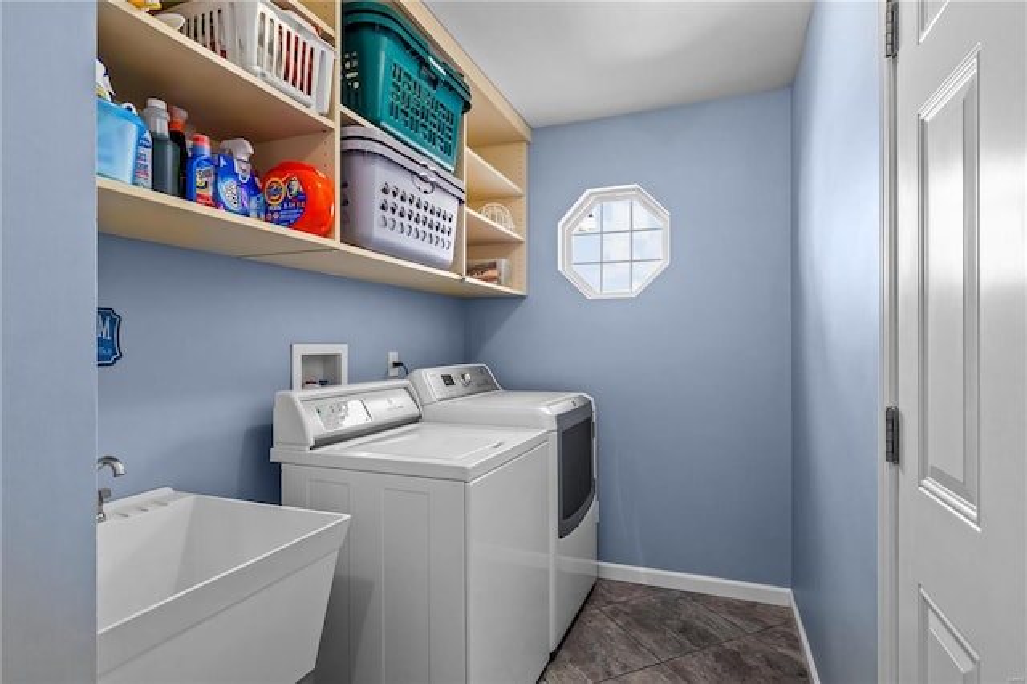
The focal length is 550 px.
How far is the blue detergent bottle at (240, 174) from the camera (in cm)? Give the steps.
Opposite edges: (240, 138), (240, 215)
Physical size ~ 18.6 cm
Apparent size = 215 - 138 = 77 px
Distance from the camera = focal length * physical size / apparent size = 550 * 18.6 / 77 = 132.9 cm
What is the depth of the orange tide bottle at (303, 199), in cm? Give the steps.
Opposite edges: (298, 161), (299, 231)
Physical size ~ 18.6 cm
Apparent size = sqrt((299 - 298)**2 + (231 - 161)**2) = 70 px
Distance from the camera = focal length * physical size / apparent size = 550 * 18.6 / 70 = 146.1 cm
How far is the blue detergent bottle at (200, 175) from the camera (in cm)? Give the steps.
Opposite edges: (201, 134), (200, 204)
Physical size ~ 15.8 cm
Apparent size = sqrt((201 - 200)**2 + (204 - 134)**2) = 70 px
Distance from the camera = focal length * physical size / apparent size = 550 * 15.8 / 70 = 124.1 cm
